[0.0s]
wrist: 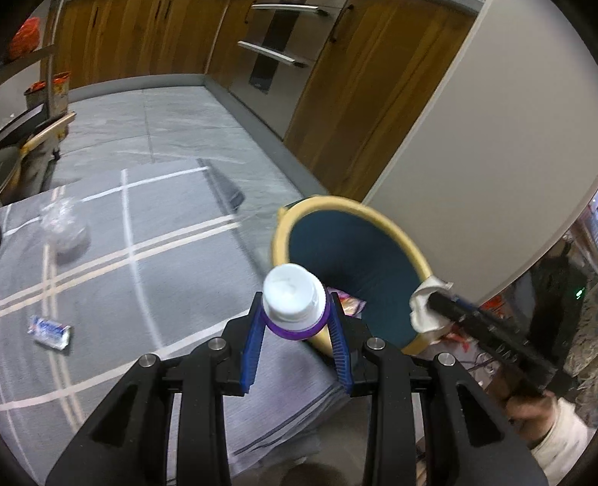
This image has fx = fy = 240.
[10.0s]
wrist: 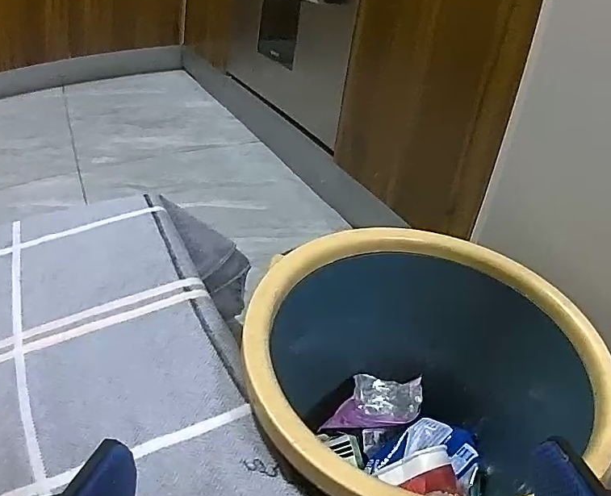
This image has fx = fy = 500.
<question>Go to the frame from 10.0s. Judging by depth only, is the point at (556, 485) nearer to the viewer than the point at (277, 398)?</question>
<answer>Yes.</answer>
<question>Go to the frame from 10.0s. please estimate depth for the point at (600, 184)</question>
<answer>34.4 cm.</answer>
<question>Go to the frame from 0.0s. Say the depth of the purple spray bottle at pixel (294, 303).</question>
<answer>9.2 cm.</answer>
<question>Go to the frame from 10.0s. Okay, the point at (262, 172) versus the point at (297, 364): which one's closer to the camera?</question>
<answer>The point at (297, 364).</answer>
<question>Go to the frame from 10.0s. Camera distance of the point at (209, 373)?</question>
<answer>30.1 cm.</answer>
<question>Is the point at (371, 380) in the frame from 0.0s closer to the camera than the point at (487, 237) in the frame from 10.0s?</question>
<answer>Yes.</answer>
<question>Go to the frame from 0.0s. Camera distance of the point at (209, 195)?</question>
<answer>31.6 cm.</answer>
